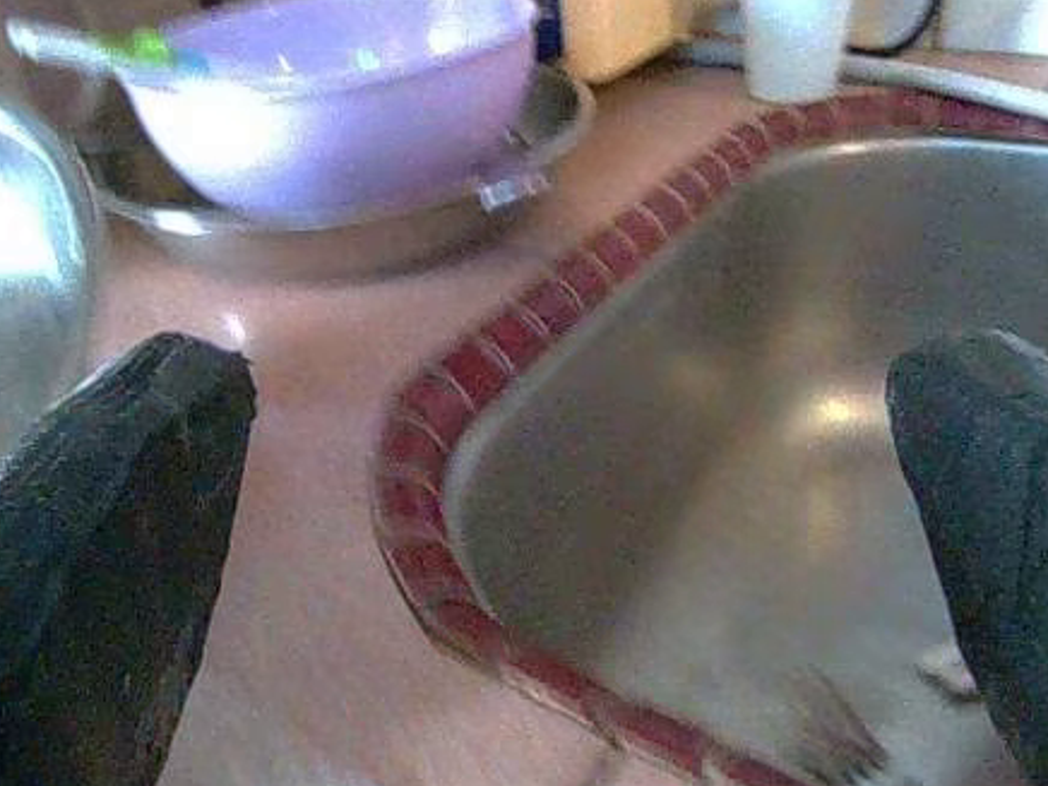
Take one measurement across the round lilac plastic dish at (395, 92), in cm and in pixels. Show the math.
True span ≈ 12.3 cm
Edge pixels: (149, 135), (529, 70)
Span in the image = √((529 - 149)² + (135 - 70)²) = 386 px
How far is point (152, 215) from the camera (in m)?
0.306
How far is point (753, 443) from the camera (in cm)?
39.7
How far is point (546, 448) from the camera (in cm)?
28.6
